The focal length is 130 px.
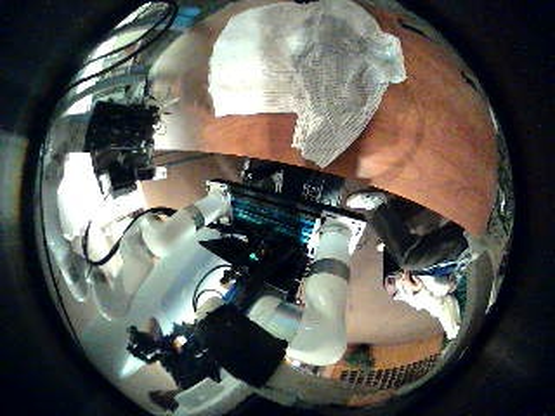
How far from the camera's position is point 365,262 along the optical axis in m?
1.077

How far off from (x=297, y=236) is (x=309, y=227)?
0.196 ft

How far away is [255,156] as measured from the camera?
0.320 meters

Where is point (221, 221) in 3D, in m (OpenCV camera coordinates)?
(-0.232, 0.074, 0.563)

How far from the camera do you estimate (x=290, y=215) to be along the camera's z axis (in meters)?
0.412

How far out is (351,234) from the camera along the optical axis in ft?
1.088

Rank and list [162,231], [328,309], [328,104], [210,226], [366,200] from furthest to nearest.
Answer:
1. [366,200]
2. [210,226]
3. [162,231]
4. [328,104]
5. [328,309]

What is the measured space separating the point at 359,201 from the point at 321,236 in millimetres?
721

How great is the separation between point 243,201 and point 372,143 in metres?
0.423

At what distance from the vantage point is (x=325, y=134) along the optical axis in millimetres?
228

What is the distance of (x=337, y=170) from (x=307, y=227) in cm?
21.1

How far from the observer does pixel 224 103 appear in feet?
0.836

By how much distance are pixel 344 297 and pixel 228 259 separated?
1.147 feet

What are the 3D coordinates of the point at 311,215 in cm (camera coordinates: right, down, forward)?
(11.5, 3.3, 37.9)

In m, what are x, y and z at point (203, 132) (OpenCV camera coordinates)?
(-0.224, -0.235, 0.361)

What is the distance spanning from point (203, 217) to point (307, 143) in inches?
15.54

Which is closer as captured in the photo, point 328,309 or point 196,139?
point 328,309

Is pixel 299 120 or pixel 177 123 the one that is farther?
pixel 177 123

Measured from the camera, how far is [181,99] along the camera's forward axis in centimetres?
34.4

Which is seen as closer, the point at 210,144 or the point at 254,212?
the point at 210,144

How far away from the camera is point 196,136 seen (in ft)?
1.250

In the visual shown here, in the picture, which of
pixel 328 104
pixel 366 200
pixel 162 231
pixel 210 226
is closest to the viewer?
pixel 328 104

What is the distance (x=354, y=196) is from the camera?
87.4cm
